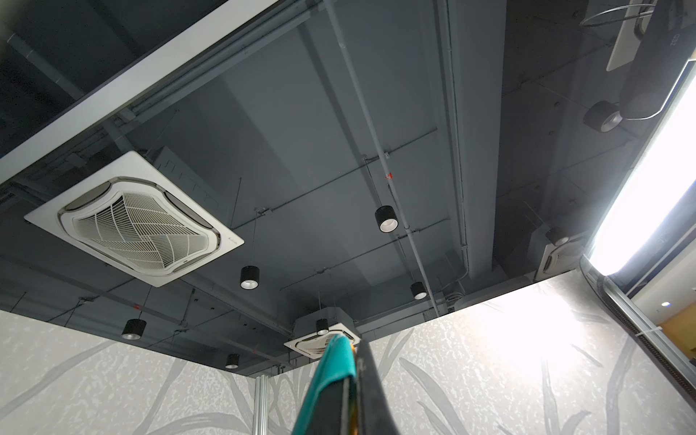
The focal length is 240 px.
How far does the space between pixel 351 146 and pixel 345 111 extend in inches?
14.42

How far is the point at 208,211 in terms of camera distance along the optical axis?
5.996ft

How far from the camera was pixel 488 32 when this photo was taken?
1610mm

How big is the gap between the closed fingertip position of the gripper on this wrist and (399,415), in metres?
0.721

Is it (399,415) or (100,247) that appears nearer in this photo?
(399,415)

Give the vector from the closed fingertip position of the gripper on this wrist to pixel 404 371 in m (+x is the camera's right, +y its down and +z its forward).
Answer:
(0.163, 0.358, 0.599)

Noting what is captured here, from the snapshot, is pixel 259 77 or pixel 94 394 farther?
pixel 259 77

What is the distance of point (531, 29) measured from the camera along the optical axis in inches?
87.07

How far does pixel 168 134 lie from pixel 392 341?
2.500 meters

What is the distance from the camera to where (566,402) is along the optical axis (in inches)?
21.61

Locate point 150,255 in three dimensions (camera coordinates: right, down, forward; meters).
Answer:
(-1.538, 0.282, 1.914)

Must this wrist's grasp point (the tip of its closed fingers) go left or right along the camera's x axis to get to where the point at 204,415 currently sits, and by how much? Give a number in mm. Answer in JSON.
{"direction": "left", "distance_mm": 362}

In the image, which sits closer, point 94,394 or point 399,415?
point 94,394

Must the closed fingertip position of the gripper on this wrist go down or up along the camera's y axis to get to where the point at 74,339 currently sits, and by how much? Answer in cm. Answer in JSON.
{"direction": "down", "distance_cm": 16.0}

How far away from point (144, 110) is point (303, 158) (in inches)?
51.72

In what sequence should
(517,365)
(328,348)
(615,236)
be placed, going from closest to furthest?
(328,348)
(615,236)
(517,365)

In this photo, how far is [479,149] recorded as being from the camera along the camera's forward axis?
2.256 metres

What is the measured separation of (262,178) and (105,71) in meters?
1.378

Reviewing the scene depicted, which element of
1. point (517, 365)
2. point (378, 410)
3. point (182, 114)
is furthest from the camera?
point (182, 114)

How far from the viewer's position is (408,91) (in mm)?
2321

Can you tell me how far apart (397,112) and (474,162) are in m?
0.875

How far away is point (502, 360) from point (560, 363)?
0.122 meters

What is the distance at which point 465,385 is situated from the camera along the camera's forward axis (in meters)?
0.629

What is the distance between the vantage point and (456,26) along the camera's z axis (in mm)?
1562

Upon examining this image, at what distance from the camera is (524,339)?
633 mm

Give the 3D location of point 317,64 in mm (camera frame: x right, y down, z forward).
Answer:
(-242, -1190, 2042)

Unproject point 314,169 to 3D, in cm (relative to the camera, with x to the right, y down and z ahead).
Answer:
(-36.1, -49.0, 270.3)
